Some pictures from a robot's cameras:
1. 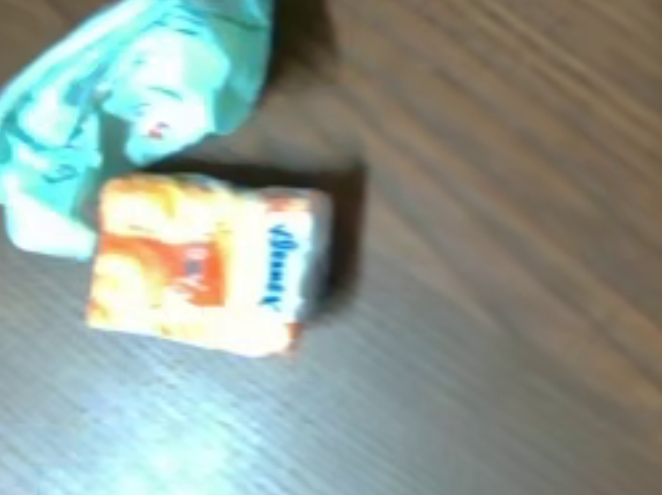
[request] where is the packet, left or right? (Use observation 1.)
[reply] Left.
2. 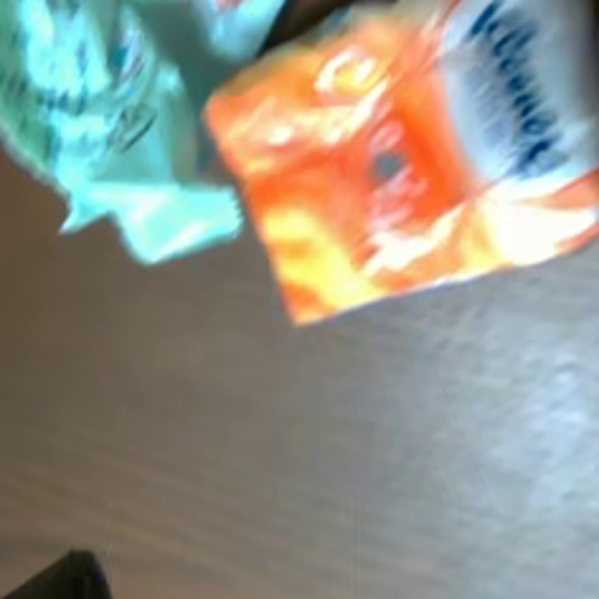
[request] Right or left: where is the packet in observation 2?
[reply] Right.
